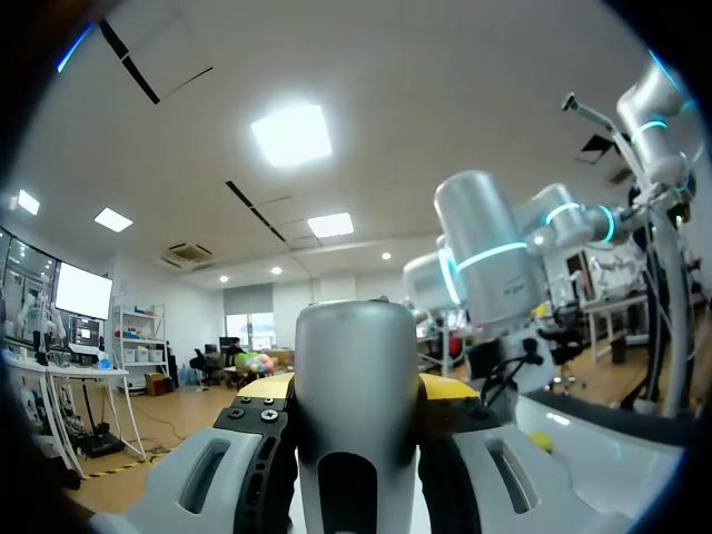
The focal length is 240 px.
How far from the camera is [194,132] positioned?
1.341m

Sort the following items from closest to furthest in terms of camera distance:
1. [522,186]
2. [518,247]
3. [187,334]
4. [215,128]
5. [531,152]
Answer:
1. [518,247]
2. [215,128]
3. [531,152]
4. [522,186]
5. [187,334]

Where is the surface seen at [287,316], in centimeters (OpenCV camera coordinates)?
(-160.0, 89.8, 487.5)

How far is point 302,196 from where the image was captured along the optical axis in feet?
8.703

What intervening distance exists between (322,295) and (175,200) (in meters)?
3.507

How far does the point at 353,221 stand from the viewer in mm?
3473

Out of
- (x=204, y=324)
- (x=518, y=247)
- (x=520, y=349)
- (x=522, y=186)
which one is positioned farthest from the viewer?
(x=204, y=324)

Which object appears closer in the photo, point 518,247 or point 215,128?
point 518,247

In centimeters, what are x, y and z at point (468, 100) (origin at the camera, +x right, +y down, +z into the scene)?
(92.2, -150.0, 145.7)

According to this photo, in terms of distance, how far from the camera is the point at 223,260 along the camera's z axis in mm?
3981

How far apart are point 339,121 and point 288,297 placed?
4028mm

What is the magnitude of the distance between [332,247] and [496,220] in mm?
3986

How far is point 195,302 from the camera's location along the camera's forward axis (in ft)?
14.756

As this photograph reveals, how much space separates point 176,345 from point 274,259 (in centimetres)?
295.4

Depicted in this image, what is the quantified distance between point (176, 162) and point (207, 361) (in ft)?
13.372

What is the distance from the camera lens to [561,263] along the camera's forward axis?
3953 millimetres

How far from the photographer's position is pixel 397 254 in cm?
478.4

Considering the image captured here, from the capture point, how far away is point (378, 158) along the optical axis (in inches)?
86.58

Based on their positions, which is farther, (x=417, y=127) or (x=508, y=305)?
(x=417, y=127)

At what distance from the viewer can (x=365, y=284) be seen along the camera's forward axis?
501.4 cm

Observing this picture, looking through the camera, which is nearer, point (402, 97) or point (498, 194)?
point (498, 194)

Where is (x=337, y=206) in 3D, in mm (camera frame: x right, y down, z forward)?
(-315, -903, 3003)

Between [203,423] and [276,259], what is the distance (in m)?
3.115
